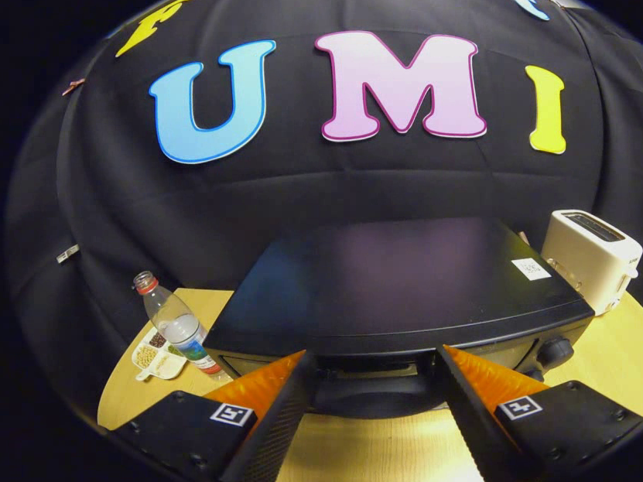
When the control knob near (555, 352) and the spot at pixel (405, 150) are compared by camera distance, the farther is the spot at pixel (405, 150).
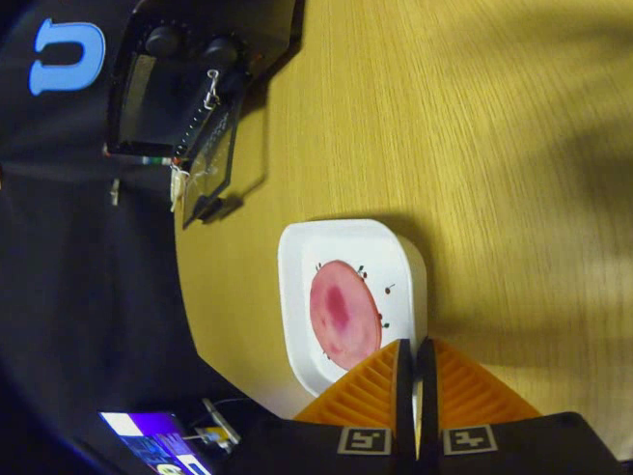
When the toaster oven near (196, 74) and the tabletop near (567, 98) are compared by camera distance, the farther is the toaster oven.
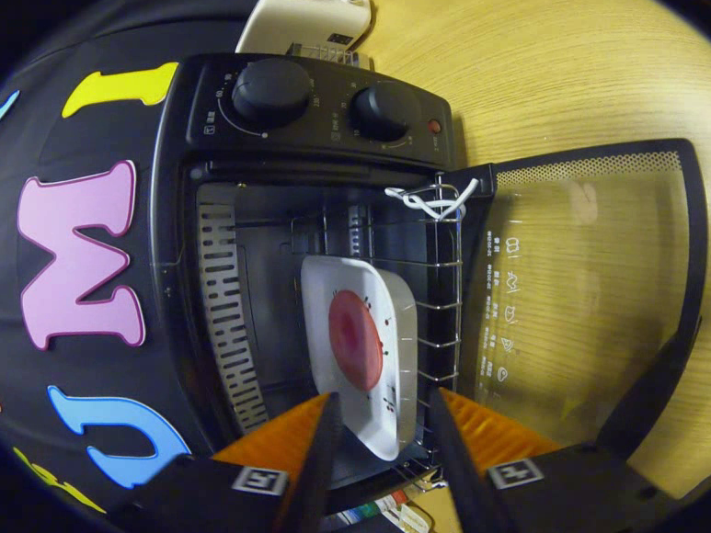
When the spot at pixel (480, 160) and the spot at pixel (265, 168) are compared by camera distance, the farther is the spot at pixel (480, 160).
